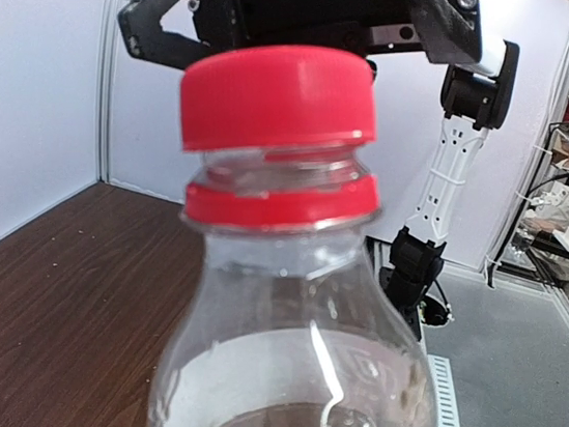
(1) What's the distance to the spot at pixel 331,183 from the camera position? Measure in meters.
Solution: 0.061 m
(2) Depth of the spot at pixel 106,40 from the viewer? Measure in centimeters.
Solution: 70.6 cm
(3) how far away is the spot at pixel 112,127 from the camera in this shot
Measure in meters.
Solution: 0.812 m
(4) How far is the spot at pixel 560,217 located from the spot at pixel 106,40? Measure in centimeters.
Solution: 155.5 cm
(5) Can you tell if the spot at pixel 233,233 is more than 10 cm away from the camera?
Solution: No
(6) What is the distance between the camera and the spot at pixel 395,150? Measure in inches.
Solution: 27.6 in
